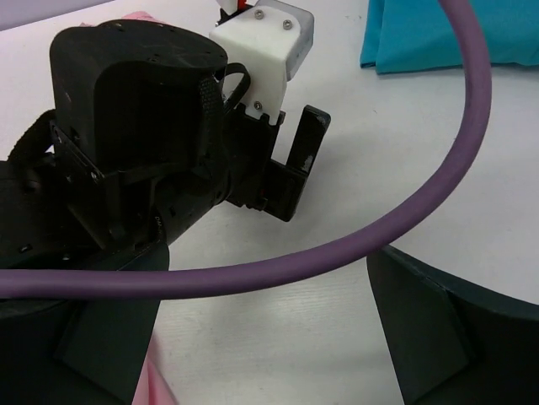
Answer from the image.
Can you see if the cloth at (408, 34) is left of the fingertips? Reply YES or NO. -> NO
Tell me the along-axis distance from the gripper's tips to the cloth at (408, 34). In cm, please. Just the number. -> 28.9
